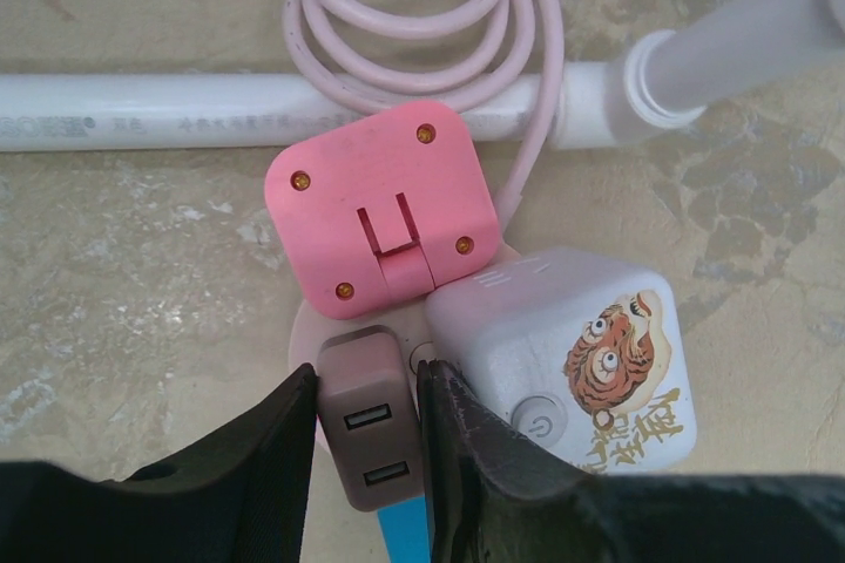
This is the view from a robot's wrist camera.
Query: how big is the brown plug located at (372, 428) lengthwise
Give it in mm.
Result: 51 millimetres.
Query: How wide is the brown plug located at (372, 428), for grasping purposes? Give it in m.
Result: 0.024 metres.
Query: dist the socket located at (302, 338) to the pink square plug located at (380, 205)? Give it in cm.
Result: 6.2 centimetres.
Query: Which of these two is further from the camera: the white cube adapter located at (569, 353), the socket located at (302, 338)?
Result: The socket.
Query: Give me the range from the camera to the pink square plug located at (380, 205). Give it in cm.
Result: 15.0 centimetres.
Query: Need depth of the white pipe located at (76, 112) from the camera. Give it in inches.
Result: 6.4 inches.
